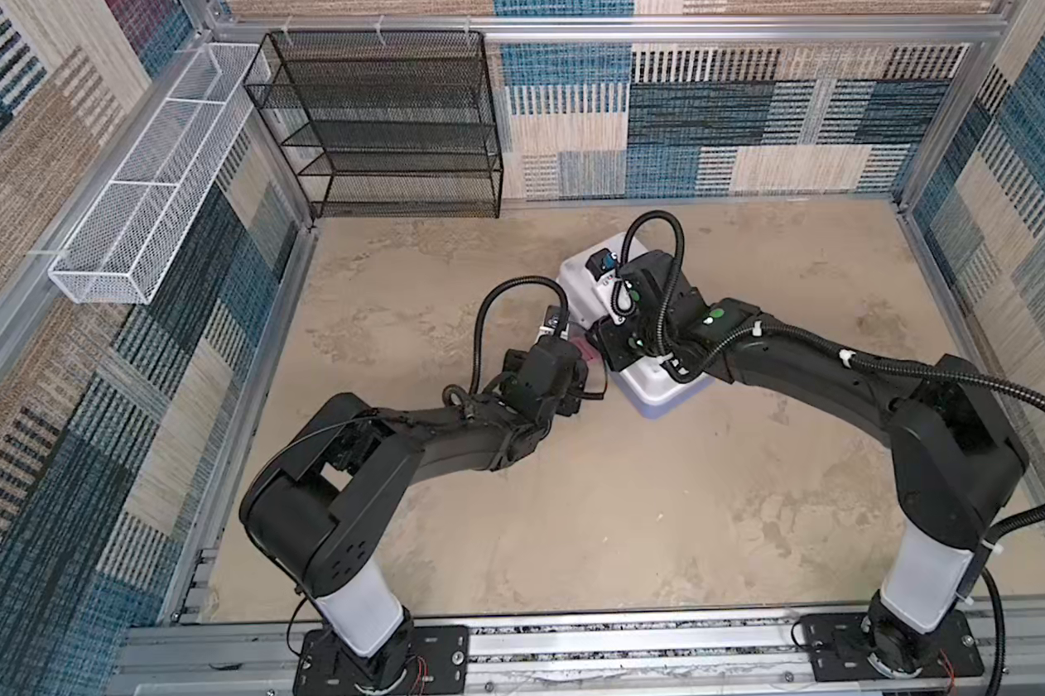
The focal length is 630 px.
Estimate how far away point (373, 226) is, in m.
1.22
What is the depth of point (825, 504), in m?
0.86
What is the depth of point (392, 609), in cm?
63.6
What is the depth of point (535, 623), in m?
0.78
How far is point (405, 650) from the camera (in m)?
0.68
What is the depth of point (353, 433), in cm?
52.7
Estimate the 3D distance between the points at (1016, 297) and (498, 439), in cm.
83.4
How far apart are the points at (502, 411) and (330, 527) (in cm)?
24.9
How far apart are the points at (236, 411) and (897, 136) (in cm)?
125.1
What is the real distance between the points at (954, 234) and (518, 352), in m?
0.82
